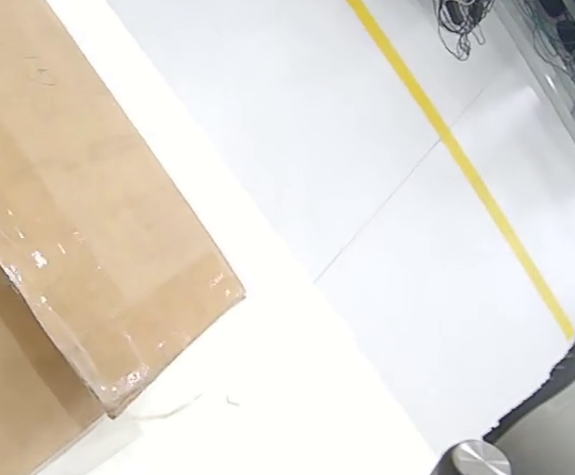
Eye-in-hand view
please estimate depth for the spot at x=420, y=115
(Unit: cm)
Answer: 209.1 centimeters.
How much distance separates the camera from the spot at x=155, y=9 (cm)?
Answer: Looks like 141.3 centimeters.
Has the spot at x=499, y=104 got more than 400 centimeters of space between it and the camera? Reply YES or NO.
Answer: NO
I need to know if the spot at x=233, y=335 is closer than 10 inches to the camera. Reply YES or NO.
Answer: NO
